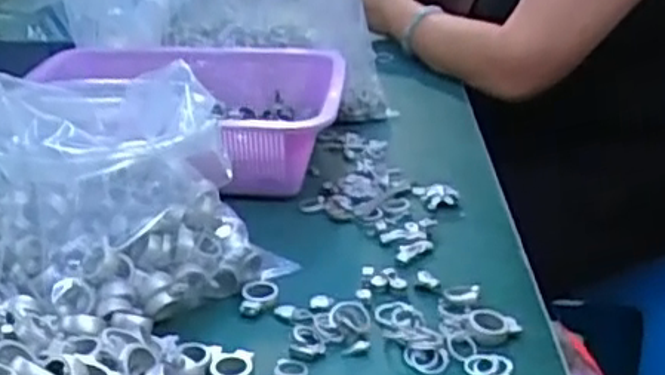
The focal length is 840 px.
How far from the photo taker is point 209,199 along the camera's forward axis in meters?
0.580

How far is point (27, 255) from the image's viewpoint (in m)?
0.538

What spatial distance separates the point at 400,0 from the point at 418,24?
9.8 cm

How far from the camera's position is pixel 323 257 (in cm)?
63.7

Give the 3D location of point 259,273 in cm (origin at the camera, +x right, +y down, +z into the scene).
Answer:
(-5.3, 6.2, 60.4)

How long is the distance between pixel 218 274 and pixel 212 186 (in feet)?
0.238

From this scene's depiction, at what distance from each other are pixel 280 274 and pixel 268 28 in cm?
43.9

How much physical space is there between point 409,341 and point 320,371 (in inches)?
2.35

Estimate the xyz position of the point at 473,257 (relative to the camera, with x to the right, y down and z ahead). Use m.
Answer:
(0.102, 0.052, 0.630)

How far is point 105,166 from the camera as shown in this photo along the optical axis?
0.473 meters

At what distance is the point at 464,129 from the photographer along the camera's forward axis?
0.841 m

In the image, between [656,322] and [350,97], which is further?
[656,322]

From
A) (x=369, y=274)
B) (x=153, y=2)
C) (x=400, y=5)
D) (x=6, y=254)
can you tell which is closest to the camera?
(x=6, y=254)

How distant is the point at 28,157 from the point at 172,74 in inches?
5.40

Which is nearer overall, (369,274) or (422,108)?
(369,274)

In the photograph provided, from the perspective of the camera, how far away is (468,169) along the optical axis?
0.746 meters

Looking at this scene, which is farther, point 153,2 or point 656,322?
point 656,322

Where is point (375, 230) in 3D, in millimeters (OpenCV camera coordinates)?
(33, 34, 671)

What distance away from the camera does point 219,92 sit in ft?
2.905

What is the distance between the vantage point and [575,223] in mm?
1086

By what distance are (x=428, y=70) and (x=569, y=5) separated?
0.551ft

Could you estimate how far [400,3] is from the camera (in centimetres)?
105.3

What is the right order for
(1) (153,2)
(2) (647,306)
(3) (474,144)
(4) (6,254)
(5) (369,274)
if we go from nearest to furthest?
(4) (6,254) → (5) (369,274) → (3) (474,144) → (1) (153,2) → (2) (647,306)
